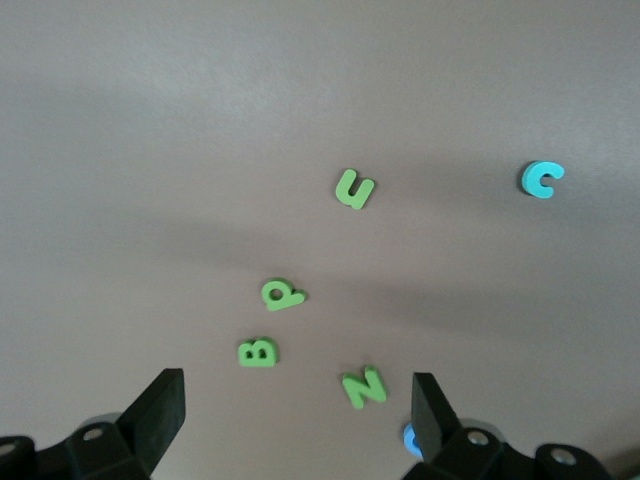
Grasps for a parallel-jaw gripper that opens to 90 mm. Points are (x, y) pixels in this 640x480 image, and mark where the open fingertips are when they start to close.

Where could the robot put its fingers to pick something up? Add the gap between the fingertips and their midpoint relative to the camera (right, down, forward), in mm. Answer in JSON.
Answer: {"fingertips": [[525, 209], [551, 145]], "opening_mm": 46, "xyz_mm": [150, -46, 269]}

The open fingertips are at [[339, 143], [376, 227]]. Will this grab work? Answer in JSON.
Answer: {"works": true}

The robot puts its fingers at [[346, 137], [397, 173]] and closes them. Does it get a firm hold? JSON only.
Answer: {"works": false, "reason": "misses"}

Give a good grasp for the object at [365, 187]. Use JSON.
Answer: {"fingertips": [[327, 173], [380, 203]]}

